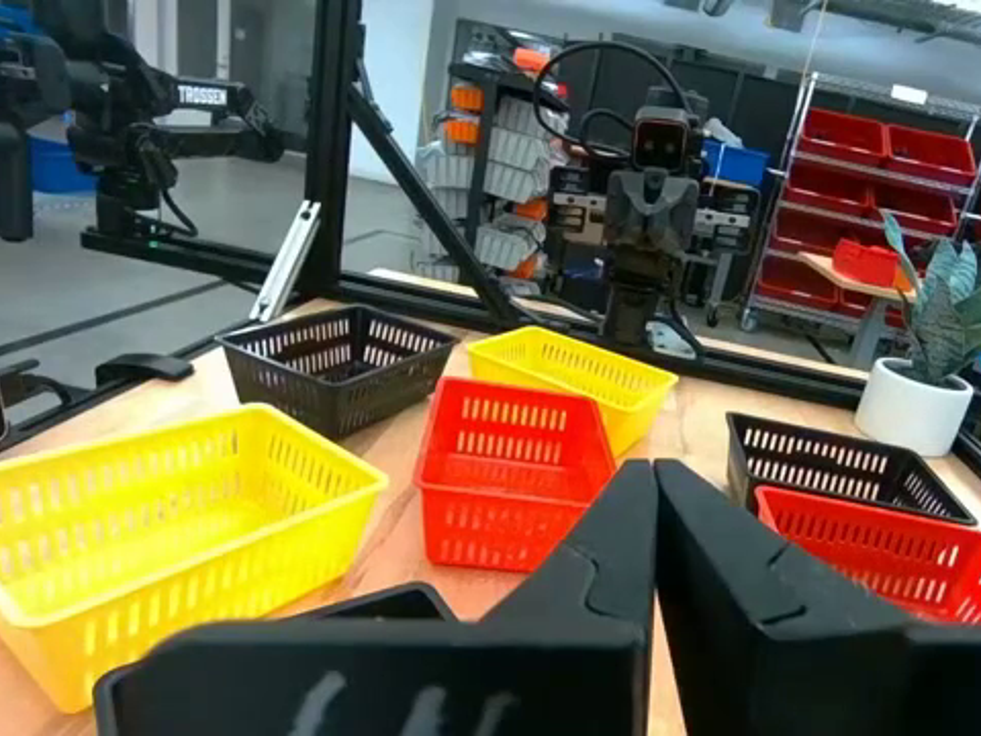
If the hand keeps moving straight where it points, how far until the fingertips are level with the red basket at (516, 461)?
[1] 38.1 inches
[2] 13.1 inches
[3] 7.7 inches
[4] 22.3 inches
2
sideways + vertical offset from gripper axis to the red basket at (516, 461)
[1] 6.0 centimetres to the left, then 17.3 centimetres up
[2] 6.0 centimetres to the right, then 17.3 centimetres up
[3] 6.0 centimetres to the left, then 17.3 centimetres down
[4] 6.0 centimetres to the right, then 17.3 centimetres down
3
